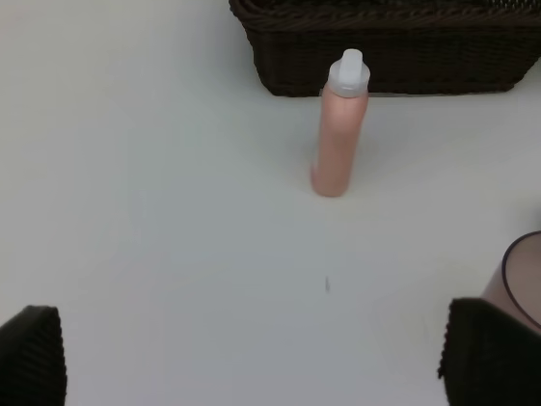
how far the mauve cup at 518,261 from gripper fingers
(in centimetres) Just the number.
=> 24.6
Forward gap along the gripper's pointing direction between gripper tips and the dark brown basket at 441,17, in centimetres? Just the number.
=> 36.5
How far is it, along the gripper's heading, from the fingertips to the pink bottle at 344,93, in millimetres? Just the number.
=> 281
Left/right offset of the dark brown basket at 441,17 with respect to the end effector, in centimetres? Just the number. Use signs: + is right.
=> 15.6
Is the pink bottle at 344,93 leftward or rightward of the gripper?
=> right
